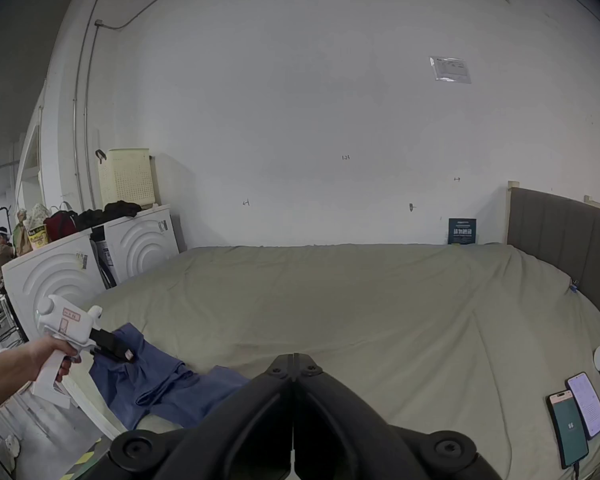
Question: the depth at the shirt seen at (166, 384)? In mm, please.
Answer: 301

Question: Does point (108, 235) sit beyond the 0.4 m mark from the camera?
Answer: yes

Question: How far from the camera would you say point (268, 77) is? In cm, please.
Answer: 115.7

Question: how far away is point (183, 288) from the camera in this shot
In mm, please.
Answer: 823

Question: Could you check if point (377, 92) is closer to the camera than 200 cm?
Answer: yes

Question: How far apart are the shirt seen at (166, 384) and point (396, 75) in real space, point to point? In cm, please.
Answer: 155.2

